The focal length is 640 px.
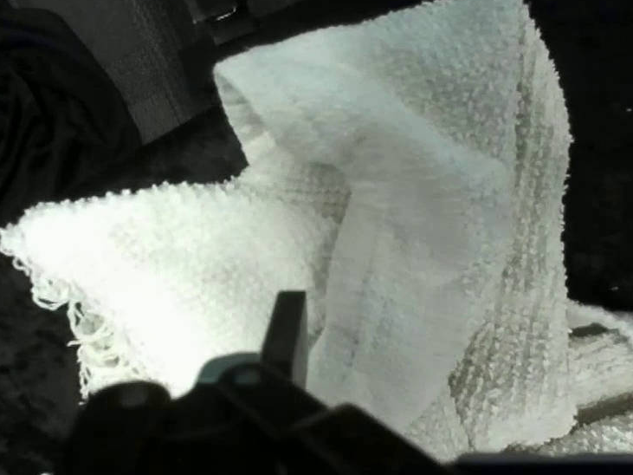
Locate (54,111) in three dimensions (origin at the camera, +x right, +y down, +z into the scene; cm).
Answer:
(-46.3, -22.5, 116.3)

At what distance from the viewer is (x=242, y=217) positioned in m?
0.216

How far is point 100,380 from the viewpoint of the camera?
0.866 ft

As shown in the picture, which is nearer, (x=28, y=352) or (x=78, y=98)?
(x=28, y=352)

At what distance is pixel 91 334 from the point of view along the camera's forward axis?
26.3 centimetres

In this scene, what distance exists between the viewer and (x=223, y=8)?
29.5 cm

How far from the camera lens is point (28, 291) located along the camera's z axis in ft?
0.878

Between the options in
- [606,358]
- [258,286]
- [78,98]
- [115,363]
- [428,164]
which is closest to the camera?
[428,164]

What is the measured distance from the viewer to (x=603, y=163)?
0.785 feet

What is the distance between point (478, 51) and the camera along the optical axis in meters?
0.191

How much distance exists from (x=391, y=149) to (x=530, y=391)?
0.095 metres

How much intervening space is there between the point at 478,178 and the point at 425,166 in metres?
0.017

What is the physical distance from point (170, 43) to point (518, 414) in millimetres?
1068

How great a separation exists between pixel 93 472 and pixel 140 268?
0.437 ft

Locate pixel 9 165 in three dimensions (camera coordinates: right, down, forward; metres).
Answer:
(-0.553, -0.130, 1.187)

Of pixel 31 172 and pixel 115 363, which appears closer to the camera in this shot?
pixel 115 363

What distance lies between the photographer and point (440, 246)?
0.195m

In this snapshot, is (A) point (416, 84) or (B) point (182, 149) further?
(B) point (182, 149)

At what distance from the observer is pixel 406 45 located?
19.5 centimetres

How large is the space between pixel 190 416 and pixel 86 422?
1.7 cm

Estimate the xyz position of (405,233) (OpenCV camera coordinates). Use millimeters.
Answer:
(28, -1, 196)

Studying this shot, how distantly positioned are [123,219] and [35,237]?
0.032m

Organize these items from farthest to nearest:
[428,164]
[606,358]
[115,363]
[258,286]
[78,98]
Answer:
[78,98], [115,363], [606,358], [258,286], [428,164]
